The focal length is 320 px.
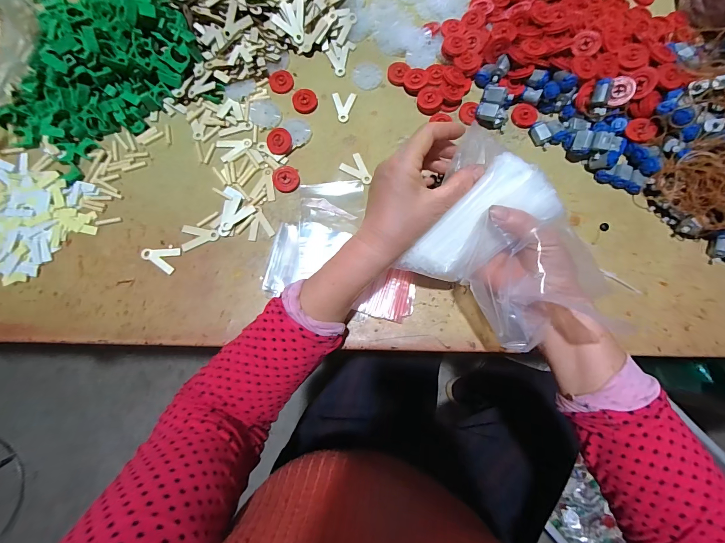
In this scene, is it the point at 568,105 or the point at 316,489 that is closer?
the point at 316,489

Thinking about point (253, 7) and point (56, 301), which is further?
point (253, 7)

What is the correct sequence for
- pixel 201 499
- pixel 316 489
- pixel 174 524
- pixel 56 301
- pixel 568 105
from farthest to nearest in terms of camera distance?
1. pixel 568 105
2. pixel 56 301
3. pixel 316 489
4. pixel 201 499
5. pixel 174 524

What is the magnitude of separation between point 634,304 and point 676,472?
0.645ft

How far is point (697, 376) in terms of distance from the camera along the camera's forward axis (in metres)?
0.665

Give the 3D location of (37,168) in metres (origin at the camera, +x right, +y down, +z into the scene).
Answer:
(-0.403, -0.127, 0.390)

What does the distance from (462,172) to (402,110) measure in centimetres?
18.9

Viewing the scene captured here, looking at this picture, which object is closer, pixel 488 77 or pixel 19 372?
pixel 488 77

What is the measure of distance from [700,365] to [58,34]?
1.195 meters

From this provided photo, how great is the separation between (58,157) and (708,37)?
882 mm

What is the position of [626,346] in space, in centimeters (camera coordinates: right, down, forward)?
(30.2, 8.5, 36.0)

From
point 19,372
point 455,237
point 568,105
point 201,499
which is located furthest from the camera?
point 19,372

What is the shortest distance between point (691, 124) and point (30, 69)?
78.9 cm

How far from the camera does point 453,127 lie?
29.5cm

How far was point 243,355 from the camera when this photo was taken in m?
0.294

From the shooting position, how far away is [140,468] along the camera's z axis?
22.1 centimetres

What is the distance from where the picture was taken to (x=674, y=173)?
0.366m

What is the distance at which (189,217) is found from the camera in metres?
0.388

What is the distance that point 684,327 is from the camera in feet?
1.183

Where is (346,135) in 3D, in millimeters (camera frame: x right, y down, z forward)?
(-21, -180, 414)

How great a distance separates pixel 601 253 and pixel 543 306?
170 millimetres

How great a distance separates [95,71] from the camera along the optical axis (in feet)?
1.256

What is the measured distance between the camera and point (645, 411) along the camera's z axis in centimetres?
25.0
